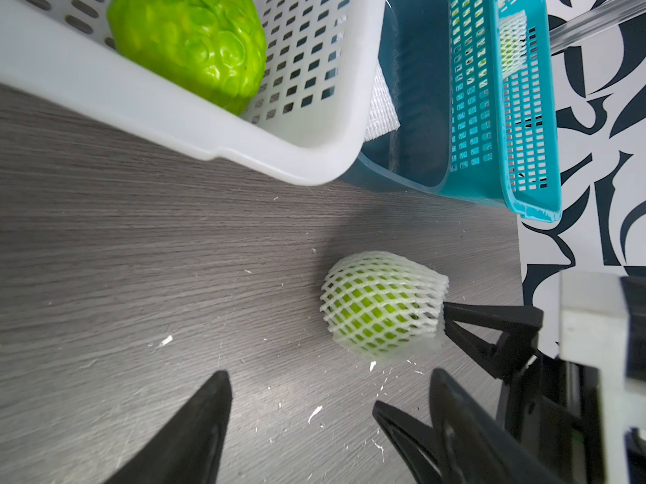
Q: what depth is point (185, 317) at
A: roughly 6.6 inches
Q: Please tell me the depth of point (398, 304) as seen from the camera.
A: roughly 7.7 inches
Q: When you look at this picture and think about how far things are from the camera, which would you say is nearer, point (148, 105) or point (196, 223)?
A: point (148, 105)
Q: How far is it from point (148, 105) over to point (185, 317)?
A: roughly 5.1 inches
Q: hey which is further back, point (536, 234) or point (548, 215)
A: point (536, 234)
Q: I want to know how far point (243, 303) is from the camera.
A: roughly 7.6 inches
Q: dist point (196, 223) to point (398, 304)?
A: roughly 5.8 inches
